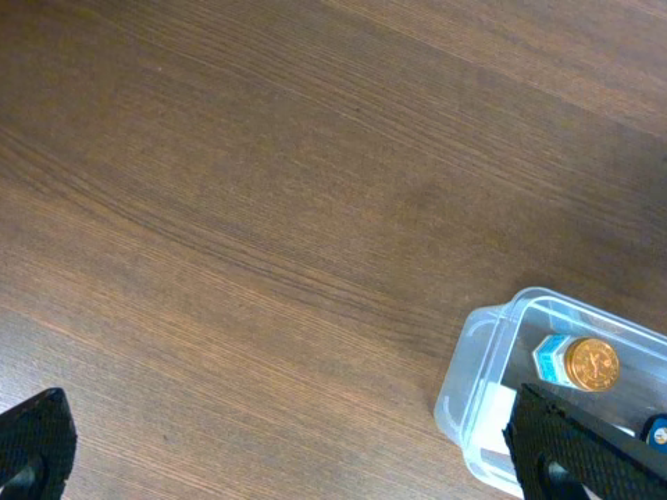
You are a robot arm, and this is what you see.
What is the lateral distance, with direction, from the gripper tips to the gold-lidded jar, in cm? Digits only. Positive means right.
+22.5
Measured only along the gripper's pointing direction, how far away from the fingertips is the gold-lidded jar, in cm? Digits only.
19.9
